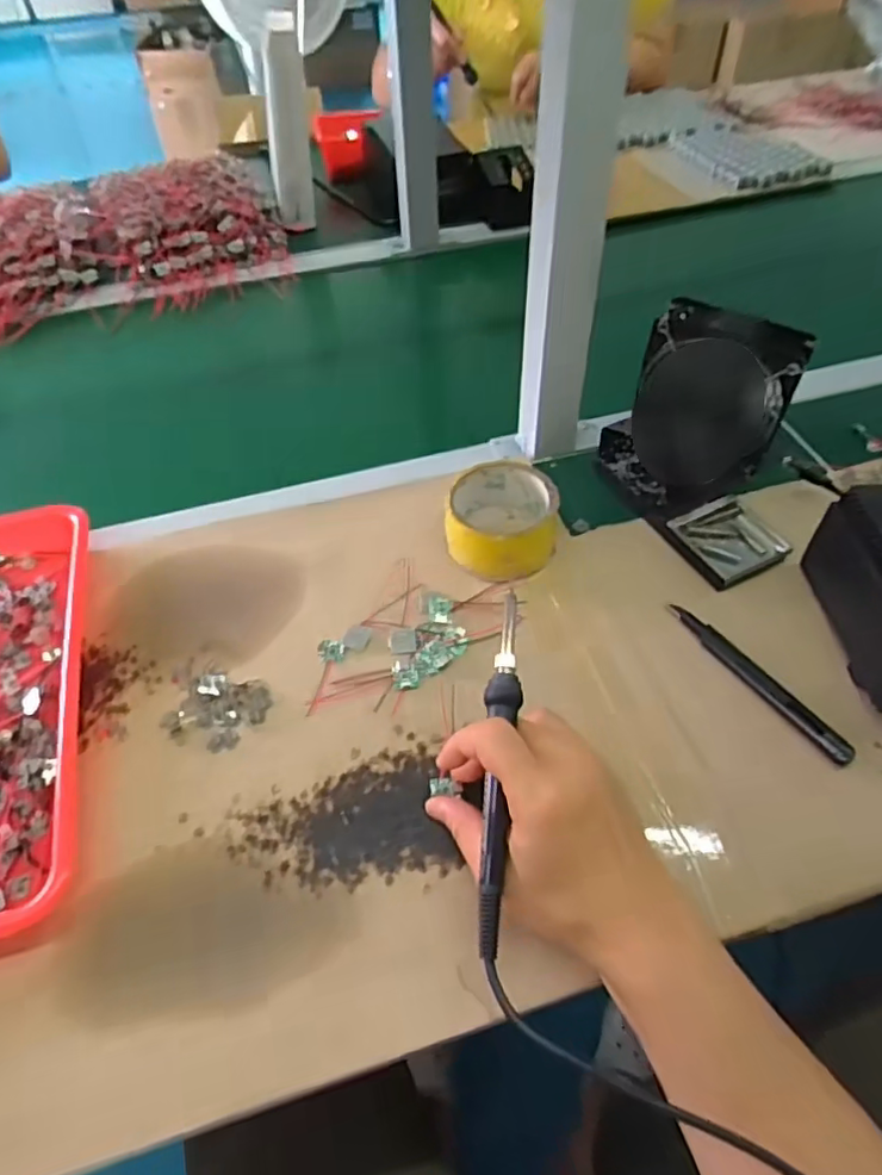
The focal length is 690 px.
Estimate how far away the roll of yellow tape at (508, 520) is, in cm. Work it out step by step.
Edge pixels: (501, 460), (501, 583)
Physical span parallel to the image plane ≈ 9.6 cm
Span in pixels = 583 − 460 = 123 px
Depth = focal length × physical span ÷ span in pixels = 690 × 9.6 ÷ 123 = 53.9 cm
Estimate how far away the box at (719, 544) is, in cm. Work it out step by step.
Edge pixels: (647, 520), (791, 553)
Physical span parallel to the image plane ≈ 11.7 cm
Span in pixels = √((791 − 647)² + (553 − 520)²) = 148 px
Depth = focal length × physical span ÷ span in pixels = 690 × 11.7 ÷ 148 = 54.5 cm
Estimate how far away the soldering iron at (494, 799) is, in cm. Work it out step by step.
Edge pixels: (507, 595), (494, 961)
Physical span parallel to the image plane ≈ 20.1 cm
Span in pixels = √((507 − 494)² + (961 − 595)²) = 366 px
Depth = focal length × physical span ÷ span in pixels = 690 × 20.1 ÷ 366 = 37.9 cm
